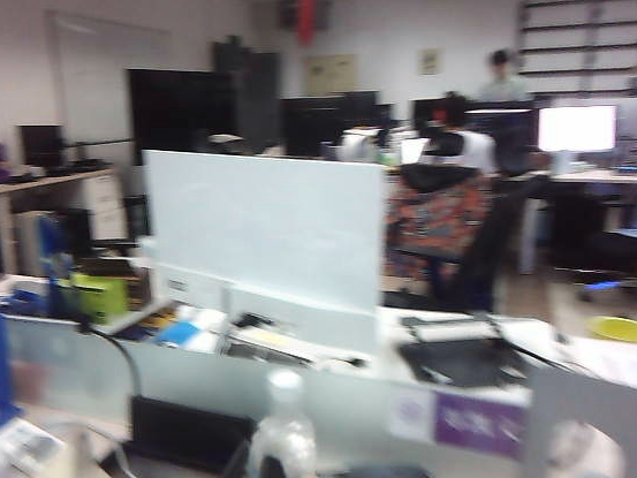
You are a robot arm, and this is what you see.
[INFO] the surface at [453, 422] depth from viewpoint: 70 centimetres
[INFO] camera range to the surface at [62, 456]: 68 centimetres
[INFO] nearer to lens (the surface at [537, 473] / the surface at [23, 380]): The surface at [537, 473]
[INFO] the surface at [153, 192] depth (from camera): 107 centimetres
